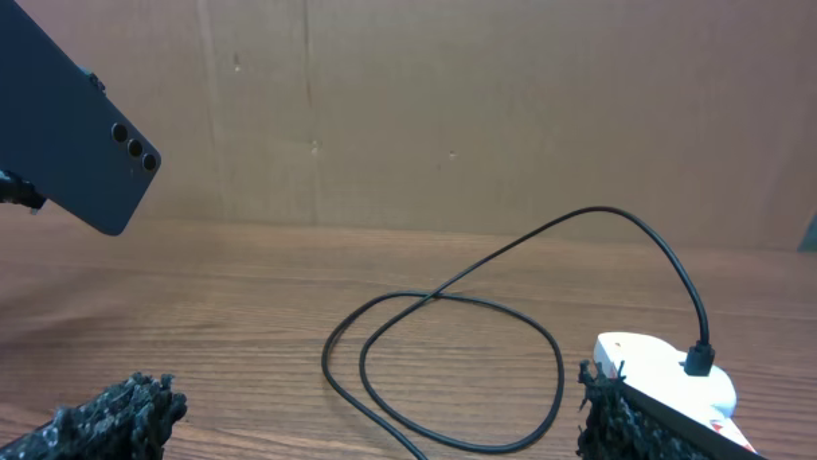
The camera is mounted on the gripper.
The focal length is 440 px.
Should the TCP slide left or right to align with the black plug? Aligning the TCP with the black plug requires a shift to the right.
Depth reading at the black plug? The z-distance from the camera to the black plug is 27.4 cm.
